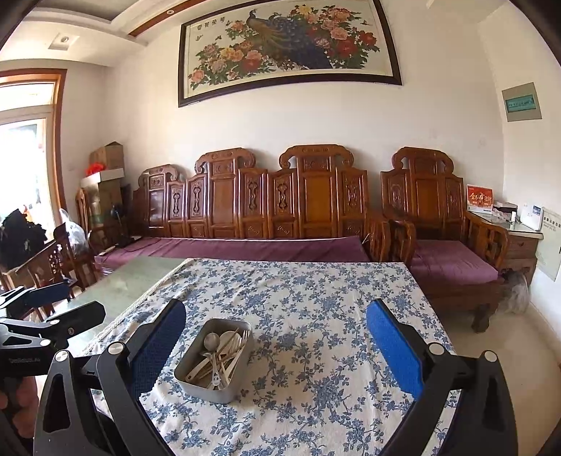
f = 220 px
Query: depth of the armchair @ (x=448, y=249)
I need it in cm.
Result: approximately 112.4 cm
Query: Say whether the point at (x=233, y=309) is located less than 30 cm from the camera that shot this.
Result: no
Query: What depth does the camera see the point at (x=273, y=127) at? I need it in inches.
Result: approximately 60.9 in
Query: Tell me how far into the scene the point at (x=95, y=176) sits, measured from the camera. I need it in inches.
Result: approximately 60.3 in
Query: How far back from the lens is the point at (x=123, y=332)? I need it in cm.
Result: approximately 49.5 cm
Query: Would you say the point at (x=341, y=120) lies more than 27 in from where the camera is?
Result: yes
